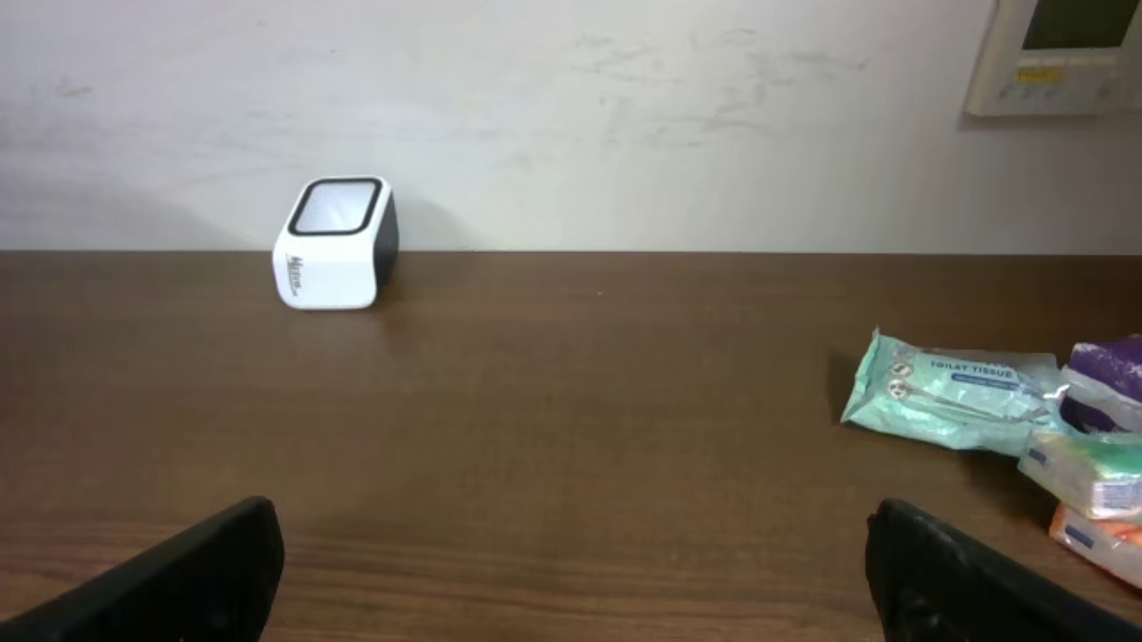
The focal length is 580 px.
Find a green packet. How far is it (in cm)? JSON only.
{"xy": [960, 400], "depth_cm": 33.8}
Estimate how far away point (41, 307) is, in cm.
54.5
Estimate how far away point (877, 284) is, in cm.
54.7
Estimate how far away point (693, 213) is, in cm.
60.1
